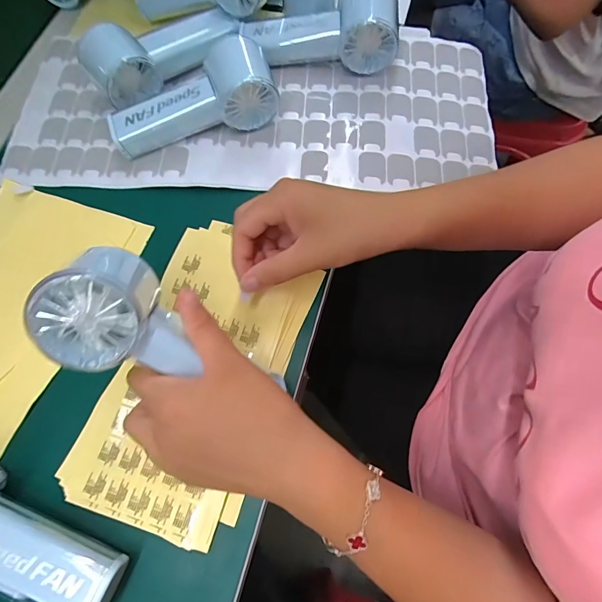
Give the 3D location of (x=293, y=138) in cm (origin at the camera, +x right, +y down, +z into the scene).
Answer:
(-0.8, -15.6, 37.0)

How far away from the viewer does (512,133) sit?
2.342ft

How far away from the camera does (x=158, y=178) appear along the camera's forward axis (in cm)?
35.6

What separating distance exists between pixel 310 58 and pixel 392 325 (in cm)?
30.1

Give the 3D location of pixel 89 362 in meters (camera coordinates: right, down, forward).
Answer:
(-0.113, 0.033, 0.206)

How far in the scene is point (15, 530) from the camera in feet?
0.778

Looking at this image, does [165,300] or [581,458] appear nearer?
[581,458]

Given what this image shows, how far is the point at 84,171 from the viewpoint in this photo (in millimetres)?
366

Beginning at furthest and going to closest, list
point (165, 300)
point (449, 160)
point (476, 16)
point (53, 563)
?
1. point (476, 16)
2. point (449, 160)
3. point (165, 300)
4. point (53, 563)

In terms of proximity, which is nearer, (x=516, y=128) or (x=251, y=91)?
(x=251, y=91)

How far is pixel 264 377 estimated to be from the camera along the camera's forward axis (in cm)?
22.0

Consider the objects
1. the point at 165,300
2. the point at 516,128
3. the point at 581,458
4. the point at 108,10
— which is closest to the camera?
the point at 581,458

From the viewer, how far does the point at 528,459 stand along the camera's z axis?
0.216 metres

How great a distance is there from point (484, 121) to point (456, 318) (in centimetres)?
20.5

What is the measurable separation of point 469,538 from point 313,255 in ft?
0.673

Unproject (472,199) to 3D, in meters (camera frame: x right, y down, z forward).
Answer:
(0.116, -0.068, 0.261)

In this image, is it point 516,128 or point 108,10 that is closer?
point 108,10

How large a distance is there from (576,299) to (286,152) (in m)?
0.264

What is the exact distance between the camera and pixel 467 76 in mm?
398

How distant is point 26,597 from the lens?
224 mm

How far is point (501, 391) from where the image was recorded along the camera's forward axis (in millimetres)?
327

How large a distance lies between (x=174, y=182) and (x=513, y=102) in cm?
59.8

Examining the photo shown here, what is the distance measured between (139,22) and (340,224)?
0.421 meters
